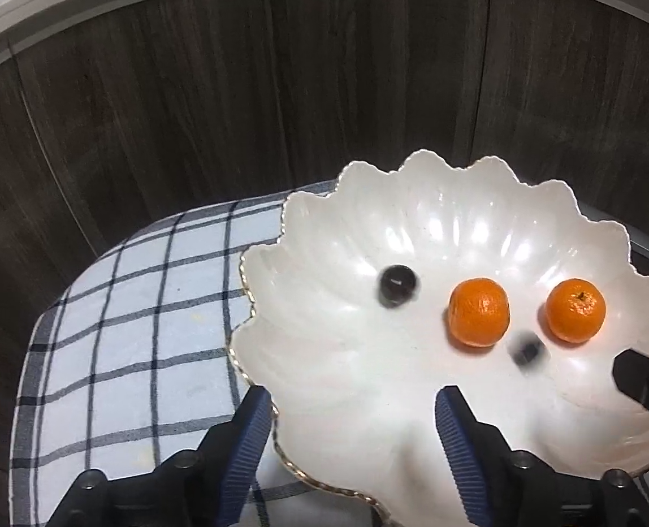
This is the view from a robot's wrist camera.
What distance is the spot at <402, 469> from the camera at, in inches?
I'd say 6 inches.
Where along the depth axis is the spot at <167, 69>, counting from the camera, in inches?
Its depth is about 17 inches.
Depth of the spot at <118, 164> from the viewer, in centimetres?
The camera is 42 centimetres from the spot at <118, 164>.
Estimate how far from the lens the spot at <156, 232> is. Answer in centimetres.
Depth: 35 centimetres.
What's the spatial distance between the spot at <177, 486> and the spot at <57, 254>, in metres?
Estimated: 0.47 metres.
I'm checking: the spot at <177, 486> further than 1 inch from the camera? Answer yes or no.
Yes
